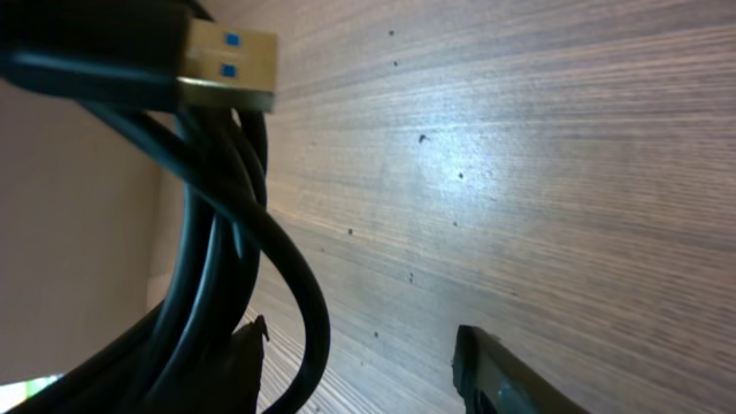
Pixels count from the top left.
**Question:** What gripper opening do I need for the gold USB plug at (231, 52)?
**Answer:** 1.5 cm or so.

**Question:** What's the camera depth reading for the gold USB plug at (231, 52)?
**Answer:** 6.3 cm.

